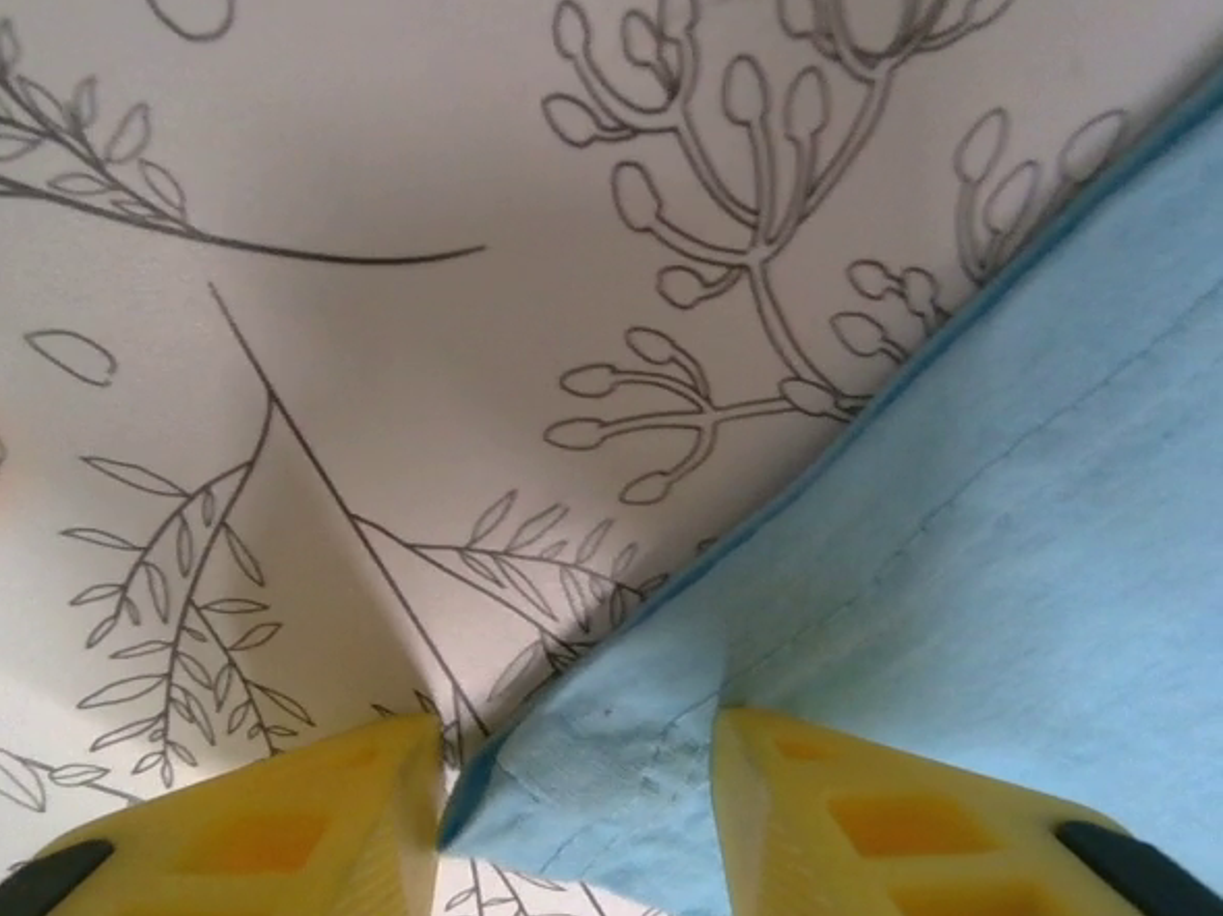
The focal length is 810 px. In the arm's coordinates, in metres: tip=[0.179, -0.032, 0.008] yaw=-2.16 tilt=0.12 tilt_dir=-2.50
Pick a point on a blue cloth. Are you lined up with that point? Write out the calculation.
Blue cloth: pixel (985, 587)
Spot straight below the gripper: (582, 744)
Offset right in the image ≈ 0.044 m
Offset up in the image ≈ 0.019 m
Image right, in the arm's axes = (cos(yaw), sin(yaw)) = (cos(-2.16), sin(-2.16)) = (-0.556, -0.831)
Image up, in the arm's axes = (-sin(yaw), cos(yaw)) = (0.831, -0.556)
Move = offset right · image right + offset up · image up = 0.044 · (-0.556, -0.831) + 0.019 · (0.831, -0.556) = (-0.009, -0.047) m
Goal = tip + move = (0.179, -0.032) + (-0.009, -0.047) = (0.170, -0.079) m
Length of the move = √((-0.009)² + (-0.047)²) = 0.048 m
Lined up (within 0.02 m)? 0.048 ≥ 0.02, so no
